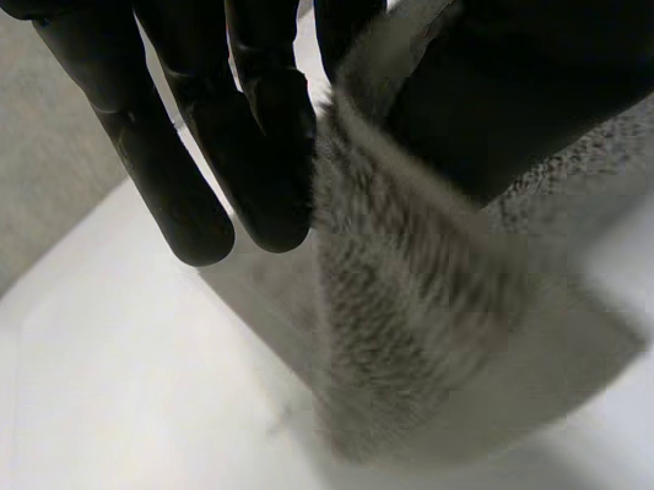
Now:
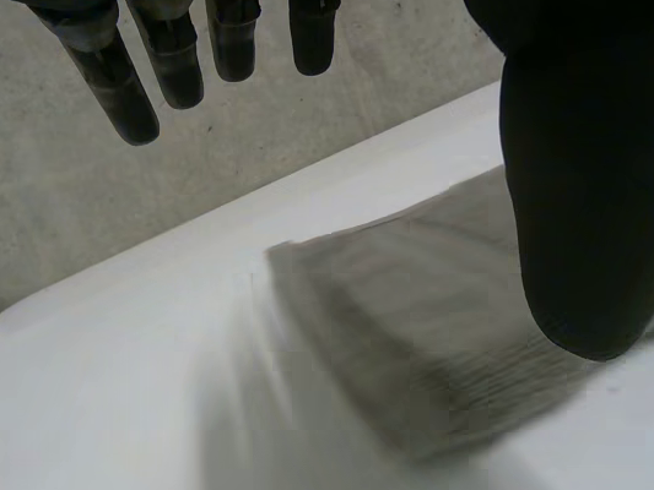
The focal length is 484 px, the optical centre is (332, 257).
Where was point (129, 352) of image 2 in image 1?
[138, 298]
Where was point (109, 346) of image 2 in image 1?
[118, 300]
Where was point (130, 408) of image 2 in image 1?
[163, 334]
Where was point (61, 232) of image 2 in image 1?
[15, 222]
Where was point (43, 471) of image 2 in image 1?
[120, 394]
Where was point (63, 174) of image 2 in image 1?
out of view
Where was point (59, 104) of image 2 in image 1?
out of view
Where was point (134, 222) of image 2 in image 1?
[78, 192]
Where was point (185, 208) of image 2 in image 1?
[121, 165]
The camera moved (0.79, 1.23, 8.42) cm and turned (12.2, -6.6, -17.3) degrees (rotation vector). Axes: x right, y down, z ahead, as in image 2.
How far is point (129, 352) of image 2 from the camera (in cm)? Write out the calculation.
In image 1: (138, 298)
Lens distortion: small
Corrected for the turn = (138, 298) rotated by (-12.2, 6.6, 17.3) degrees = (176, 348)
Disparity in x = 176 - 129 = 47 px
Pixels from centre = 176 - 332 = -156 px
Depth = (focal length * move right - pixels from centre * move ahead) / disparity = (484 * 0.79 - (-156) * 8.42) / 47 = (382.36 - (-1313.52)) / 47 = 1695.88 / 47 = 36.1 cm
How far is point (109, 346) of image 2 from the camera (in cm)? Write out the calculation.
In image 1: (118, 300)
Lens distortion: small
Corrected for the turn = (118, 300) rotated by (-12.2, 6.6, 17.3) degrees = (158, 344)
Disparity in x = 158 - 109 = 49 px
Pixels from centre = 158 - 332 = -174 px
Depth = (focal length * move right - pixels from centre * move ahead) / disparity = (484 * 0.79 - (-174) * 8.42) / 49 = (382.36 - (-1465.08)) / 49 = 1847.44 / 49 = 37.7 cm
